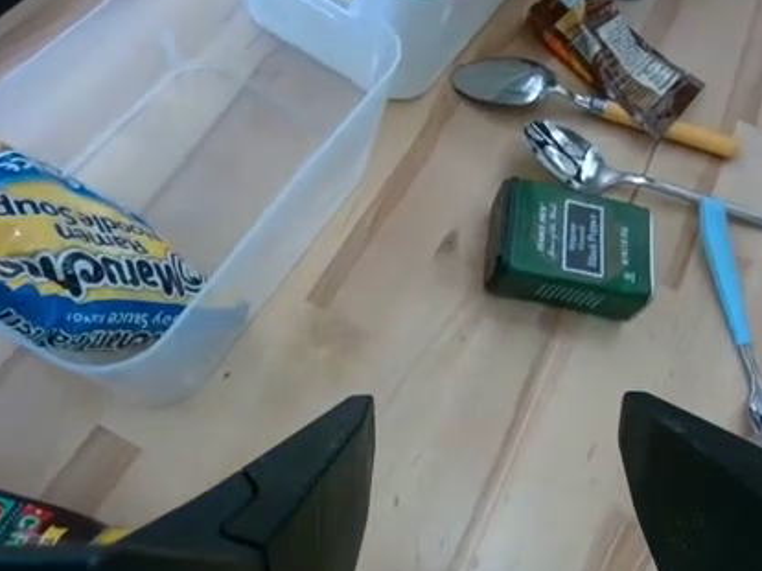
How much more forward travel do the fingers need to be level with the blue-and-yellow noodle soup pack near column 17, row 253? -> 8.3 cm
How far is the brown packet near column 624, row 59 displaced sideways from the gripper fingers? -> right by 10.8 cm
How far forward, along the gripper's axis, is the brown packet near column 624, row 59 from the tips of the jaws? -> 33.1 cm
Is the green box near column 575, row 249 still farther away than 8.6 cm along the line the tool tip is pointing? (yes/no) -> yes
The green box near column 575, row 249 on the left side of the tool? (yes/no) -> no
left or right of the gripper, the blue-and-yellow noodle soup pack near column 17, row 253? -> left
